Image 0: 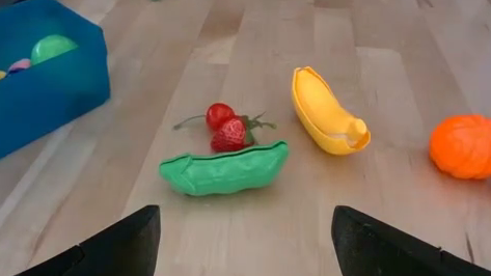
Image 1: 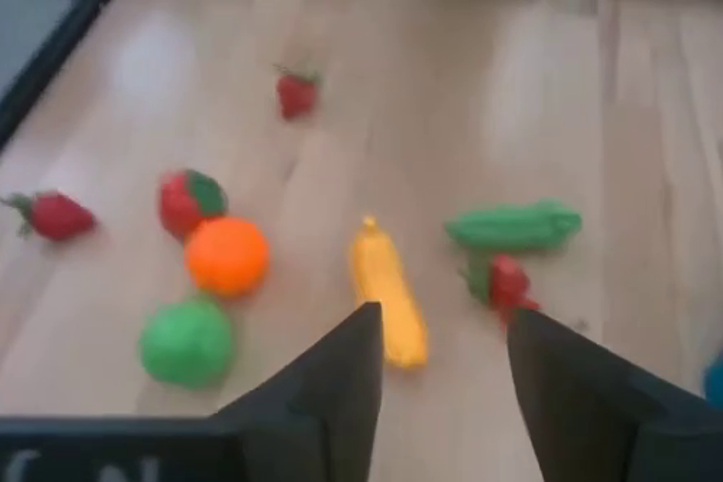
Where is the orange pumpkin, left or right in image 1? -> left
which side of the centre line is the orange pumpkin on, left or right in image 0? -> right
